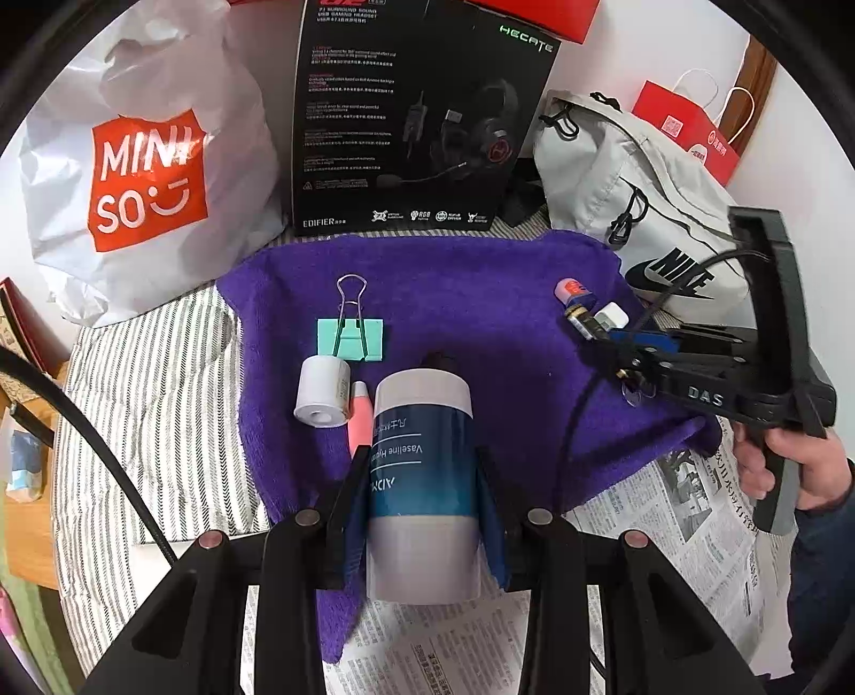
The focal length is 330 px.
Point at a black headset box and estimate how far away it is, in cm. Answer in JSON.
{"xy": [417, 100], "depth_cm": 19.0}
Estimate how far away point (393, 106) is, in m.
0.191
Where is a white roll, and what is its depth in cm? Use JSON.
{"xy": [325, 375], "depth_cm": 16.6}
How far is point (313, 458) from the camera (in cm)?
16.5
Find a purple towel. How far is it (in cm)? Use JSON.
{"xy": [476, 300], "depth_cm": 25.9}
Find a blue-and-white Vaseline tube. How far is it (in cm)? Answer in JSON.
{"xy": [422, 517], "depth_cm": 8.6}
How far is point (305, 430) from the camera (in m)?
0.171
